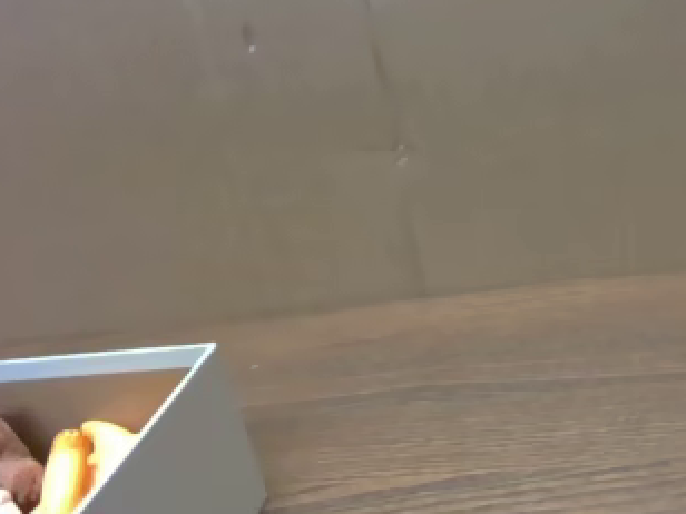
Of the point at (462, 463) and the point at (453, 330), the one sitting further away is the point at (453, 330).
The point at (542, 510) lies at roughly fourteen inches from the camera.
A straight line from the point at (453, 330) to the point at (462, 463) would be seven inches long.
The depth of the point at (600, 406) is seventeen inches.
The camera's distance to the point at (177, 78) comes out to twenty-four inches.
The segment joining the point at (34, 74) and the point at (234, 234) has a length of eight inches.
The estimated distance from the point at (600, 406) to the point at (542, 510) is four inches.
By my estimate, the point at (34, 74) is twenty-six inches from the camera.
